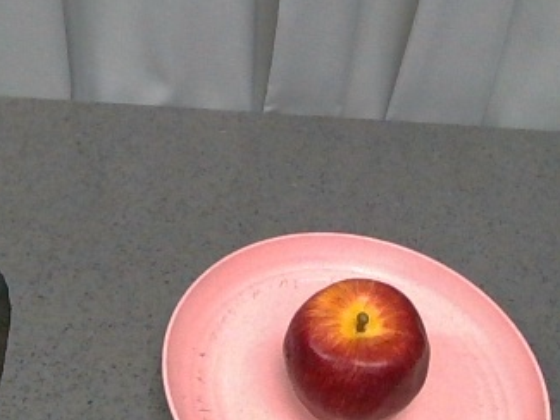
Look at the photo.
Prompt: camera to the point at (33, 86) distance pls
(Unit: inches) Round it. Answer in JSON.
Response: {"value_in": 27}

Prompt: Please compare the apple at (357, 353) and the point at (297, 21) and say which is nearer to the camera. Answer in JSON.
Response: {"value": "apple at (357, 353)"}

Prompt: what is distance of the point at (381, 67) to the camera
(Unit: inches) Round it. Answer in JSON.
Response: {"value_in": 27}

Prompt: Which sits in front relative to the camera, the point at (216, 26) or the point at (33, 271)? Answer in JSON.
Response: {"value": "point at (33, 271)"}

